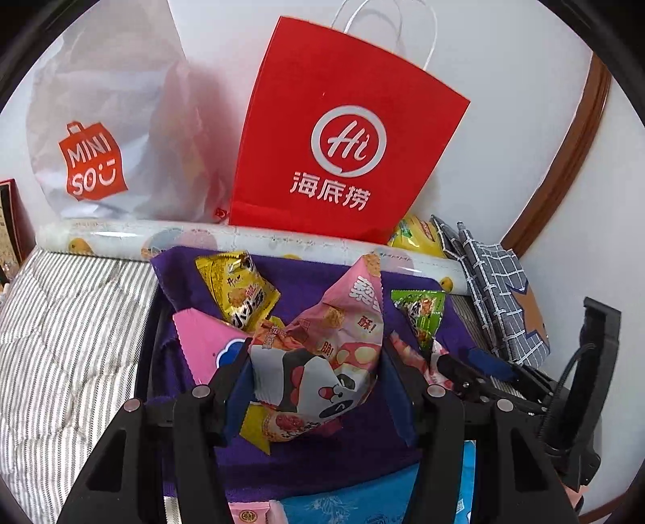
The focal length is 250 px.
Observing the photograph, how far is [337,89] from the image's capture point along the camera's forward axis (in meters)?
0.189

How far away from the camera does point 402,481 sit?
104 millimetres

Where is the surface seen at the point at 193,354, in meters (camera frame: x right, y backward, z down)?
(-0.073, -0.129, 0.044)

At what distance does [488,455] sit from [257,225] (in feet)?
0.993

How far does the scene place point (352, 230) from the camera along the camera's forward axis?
1.040 feet

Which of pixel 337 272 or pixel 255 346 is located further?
pixel 337 272

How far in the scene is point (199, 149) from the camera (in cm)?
23.2

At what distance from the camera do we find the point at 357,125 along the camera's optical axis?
0.722ft

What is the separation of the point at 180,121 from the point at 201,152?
0.182 feet

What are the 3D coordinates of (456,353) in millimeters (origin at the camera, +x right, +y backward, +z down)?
(164, -253, 87)

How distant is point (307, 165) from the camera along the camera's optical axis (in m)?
0.250

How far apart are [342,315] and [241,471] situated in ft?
0.409

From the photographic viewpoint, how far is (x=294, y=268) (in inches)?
9.97

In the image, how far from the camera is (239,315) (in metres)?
0.196

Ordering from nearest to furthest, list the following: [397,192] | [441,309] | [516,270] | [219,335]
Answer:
[219,335]
[441,309]
[397,192]
[516,270]

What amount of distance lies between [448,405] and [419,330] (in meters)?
0.211

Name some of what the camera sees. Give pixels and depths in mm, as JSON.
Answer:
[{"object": "pink panda snack packet", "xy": [323, 363], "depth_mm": 94}]
